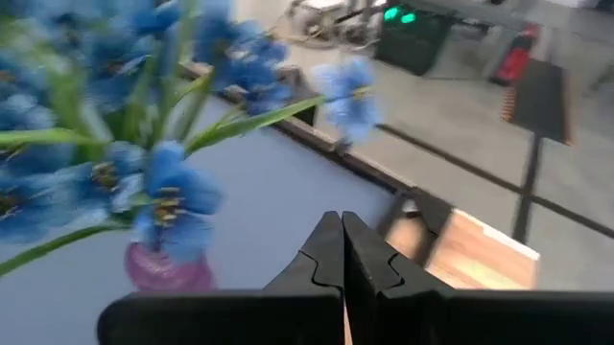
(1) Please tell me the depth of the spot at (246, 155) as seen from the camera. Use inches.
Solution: 18.0 in
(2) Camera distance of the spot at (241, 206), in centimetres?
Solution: 39.0 cm
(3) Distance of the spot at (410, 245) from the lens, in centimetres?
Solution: 37.8 cm
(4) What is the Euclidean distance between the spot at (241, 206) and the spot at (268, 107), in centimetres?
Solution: 25.9 cm
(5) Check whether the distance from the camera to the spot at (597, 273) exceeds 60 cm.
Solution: yes
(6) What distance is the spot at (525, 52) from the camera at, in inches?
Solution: 96.1 in
